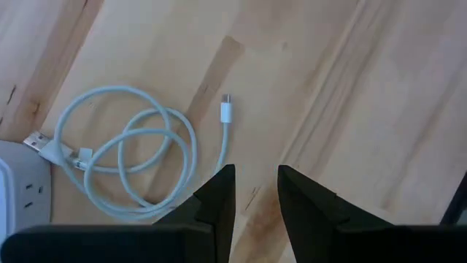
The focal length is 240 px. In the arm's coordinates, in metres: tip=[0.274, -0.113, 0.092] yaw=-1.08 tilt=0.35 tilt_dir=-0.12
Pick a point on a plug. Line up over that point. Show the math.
Plug: pixel (226, 112)
Going straight down, the gripper lands at: (225, 148)
Error right in the picture: about 0.000 m
Error up in the picture: about 0.032 m
Picture right, in the arm's axes = (cos(yaw), sin(yaw)) = (cos(-1.08), sin(-1.08)) = (0.471, -0.882)
Picture up, in the arm's axes = (-sin(yaw), cos(yaw)) = (0.882, 0.471)
Move = error right * picture right + error up * picture up = 0.000 * (0.471, -0.882) + 0.032 * (0.882, 0.471) = (0.028, 0.015) m
Target = tip + move = (0.274, -0.113) + (0.028, 0.015) = (0.302, -0.098) m
Distance to move = sqrt(0.028^2 + 0.015^2) = 0.032 m
Lined up before moving (within 0.02 m)? 0.032 >= 0.02, so no
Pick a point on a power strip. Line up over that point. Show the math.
Power strip: pixel (18, 193)
Going straight down, the gripper lands at: (225, 148)
Error right in the picture: about -0.137 m
Error up in the picture: about -0.020 m
Picture right, in the arm's axes = (cos(yaw), sin(yaw)) = (cos(-1.08), sin(-1.08)) = (0.471, -0.882)
Picture up, in the arm's axes = (-sin(yaw), cos(yaw)) = (0.882, 0.471)
Move = error right * picture right + error up * picture up = -0.137 * (0.471, -0.882) + (-0.020) * (0.882, 0.471) = (-0.082, 0.111) m
Target = tip + move = (0.274, -0.113) + (-0.082, 0.111) = (0.192, -0.002) m
Distance to move = sqrt((-0.082)^2 + 0.111^2) = 0.138 m
Lined up before moving (within 0.02 m)? 0.138 >= 0.02, so no
